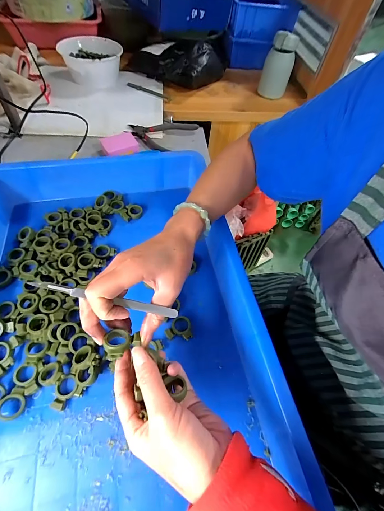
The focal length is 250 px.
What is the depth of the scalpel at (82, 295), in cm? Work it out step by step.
Opposite edges: (27, 282), (178, 314)
True size ≈ 15.1 cm
Size in pixels = sqrt((178 - 27)^2 + (314 - 282)^2) = 154 px
Distance from the camera = focal length * true size / size in pixels = 250 * 15.1 / 154 = 24.5 cm
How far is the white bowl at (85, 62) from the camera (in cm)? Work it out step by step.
Opposite edges: (56, 50), (122, 50)
True size ≈ 19.3 cm
Size in pixels = 122 - 56 = 66 px
Distance from the camera = focal length * true size / size in pixels = 250 * 19.3 / 66 = 73.1 cm
